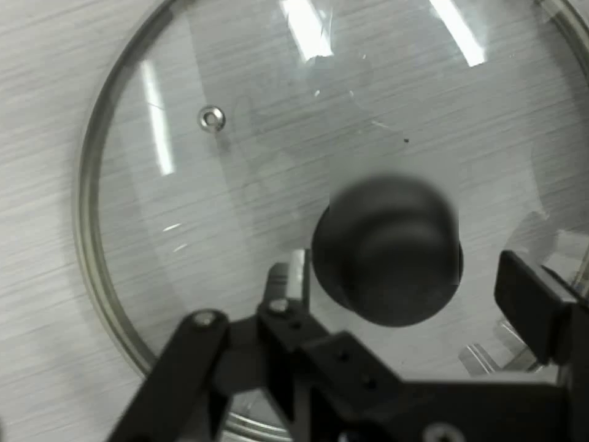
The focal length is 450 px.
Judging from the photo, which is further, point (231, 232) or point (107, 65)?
point (231, 232)

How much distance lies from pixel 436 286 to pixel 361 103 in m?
0.09

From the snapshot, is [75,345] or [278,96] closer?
[278,96]

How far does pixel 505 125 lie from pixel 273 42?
115mm

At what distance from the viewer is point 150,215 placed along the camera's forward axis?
211 mm

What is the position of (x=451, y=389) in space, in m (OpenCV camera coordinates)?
(0.033, 0.035, 0.093)

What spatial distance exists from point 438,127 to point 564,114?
0.207 feet

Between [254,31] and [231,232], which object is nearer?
[254,31]

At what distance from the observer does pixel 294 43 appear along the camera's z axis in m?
0.19

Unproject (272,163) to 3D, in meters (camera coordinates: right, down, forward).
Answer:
(-0.010, -0.026, 0.207)

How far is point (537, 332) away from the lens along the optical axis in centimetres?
13.3

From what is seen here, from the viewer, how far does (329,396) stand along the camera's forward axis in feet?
0.29

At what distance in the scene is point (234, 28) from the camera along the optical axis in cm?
18.8

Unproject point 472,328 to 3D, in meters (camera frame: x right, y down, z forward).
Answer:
(0.100, 0.060, 0.246)

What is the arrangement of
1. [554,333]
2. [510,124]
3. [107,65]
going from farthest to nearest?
[510,124]
[107,65]
[554,333]

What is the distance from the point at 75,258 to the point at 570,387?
0.669 ft

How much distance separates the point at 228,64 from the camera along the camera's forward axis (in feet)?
0.63

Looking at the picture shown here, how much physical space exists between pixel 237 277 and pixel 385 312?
8.5cm

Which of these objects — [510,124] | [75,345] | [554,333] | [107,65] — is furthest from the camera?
[75,345]

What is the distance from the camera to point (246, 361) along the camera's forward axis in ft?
0.37

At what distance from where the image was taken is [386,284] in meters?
0.16

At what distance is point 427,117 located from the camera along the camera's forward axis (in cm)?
20.6
